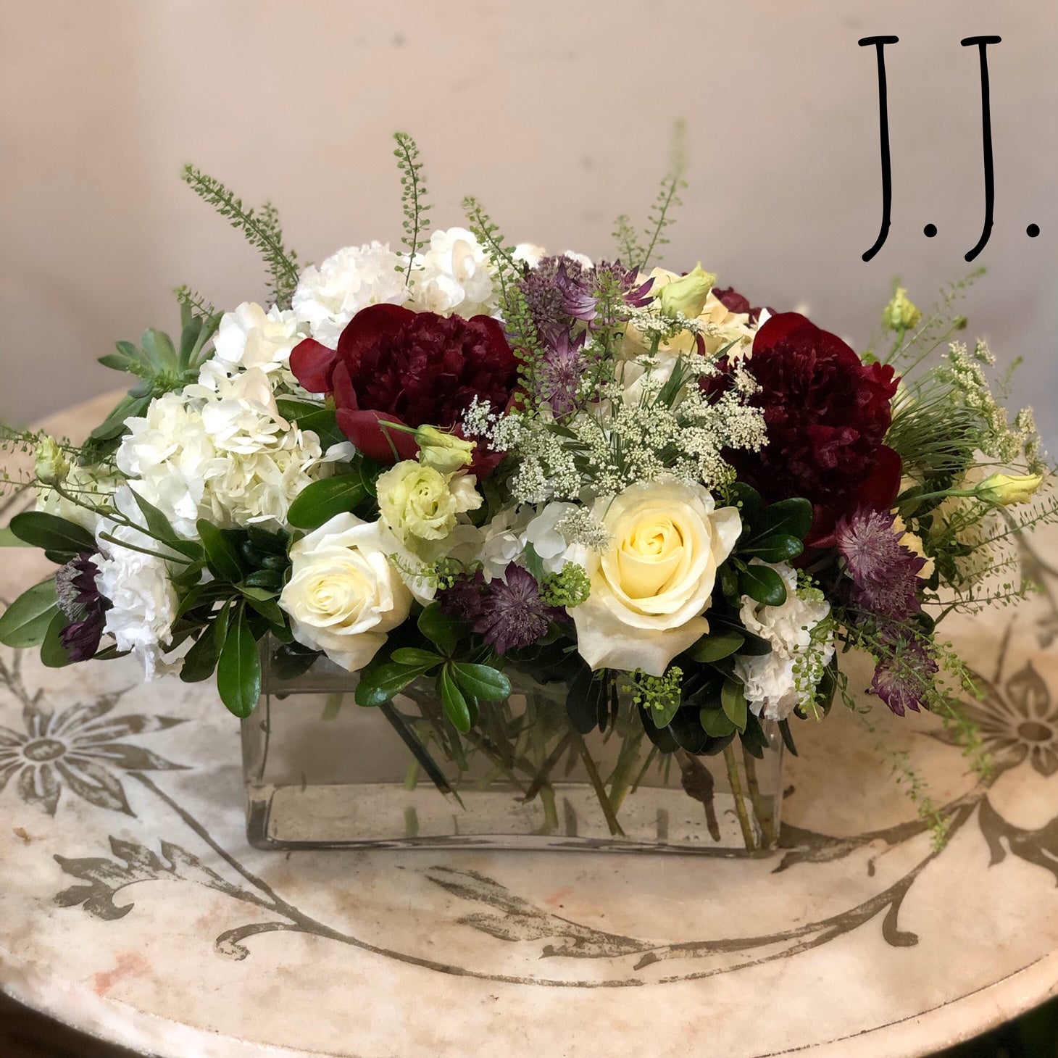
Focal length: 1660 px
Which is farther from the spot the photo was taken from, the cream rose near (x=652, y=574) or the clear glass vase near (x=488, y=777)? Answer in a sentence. Between the clear glass vase near (x=488, y=777) and the cream rose near (x=652, y=574), the one that lies farther from the camera is the clear glass vase.
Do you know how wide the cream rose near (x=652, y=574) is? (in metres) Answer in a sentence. Side to side, the width of the cream rose near (x=652, y=574) is about 0.085 m.
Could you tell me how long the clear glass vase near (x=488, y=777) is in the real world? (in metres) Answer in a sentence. The object referred to as the clear glass vase near (x=488, y=777) is roughly 0.275 m long.
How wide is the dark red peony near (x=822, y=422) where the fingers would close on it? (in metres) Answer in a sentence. The dark red peony near (x=822, y=422) is approximately 0.091 m in width.
